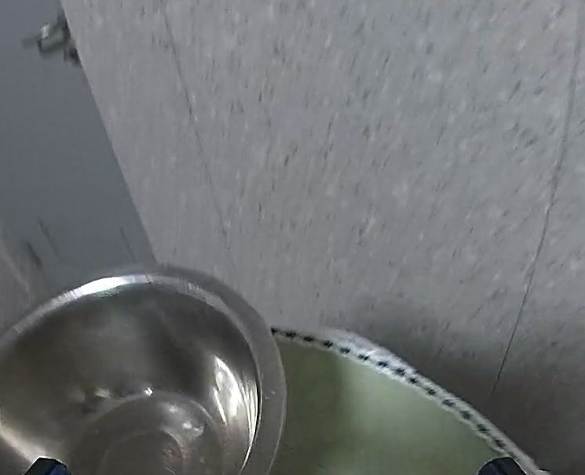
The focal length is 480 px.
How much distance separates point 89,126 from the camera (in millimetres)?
1091

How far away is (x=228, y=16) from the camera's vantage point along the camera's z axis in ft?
2.253

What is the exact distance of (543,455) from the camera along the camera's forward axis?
938mm

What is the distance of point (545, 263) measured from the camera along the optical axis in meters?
0.687

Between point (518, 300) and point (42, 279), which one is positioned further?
point (42, 279)

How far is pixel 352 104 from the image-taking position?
2.279 feet

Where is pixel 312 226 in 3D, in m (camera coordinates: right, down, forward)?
(0.035, -0.021, 0.876)

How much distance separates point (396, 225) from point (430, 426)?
558 millimetres

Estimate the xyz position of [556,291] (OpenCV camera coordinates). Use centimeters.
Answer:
(43.0, 7.1, 70.2)

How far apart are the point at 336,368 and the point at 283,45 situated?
21.15 inches

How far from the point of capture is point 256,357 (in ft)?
0.708

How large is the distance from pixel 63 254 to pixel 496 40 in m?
1.511

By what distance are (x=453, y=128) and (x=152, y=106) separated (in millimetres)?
538

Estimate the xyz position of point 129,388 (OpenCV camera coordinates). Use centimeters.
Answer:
(-10.8, 9.7, 29.5)

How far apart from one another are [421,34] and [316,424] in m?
0.514

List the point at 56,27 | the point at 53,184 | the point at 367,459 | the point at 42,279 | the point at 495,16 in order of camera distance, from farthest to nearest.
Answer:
the point at 42,279
the point at 53,184
the point at 56,27
the point at 495,16
the point at 367,459

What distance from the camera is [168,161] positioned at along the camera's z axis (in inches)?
36.82

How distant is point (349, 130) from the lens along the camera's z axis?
0.724m

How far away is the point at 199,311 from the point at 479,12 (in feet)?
1.666

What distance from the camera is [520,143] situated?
23.80 inches

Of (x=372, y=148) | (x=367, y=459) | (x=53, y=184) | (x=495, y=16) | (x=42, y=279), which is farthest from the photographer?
(x=42, y=279)

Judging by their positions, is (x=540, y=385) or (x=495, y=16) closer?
(x=495, y=16)
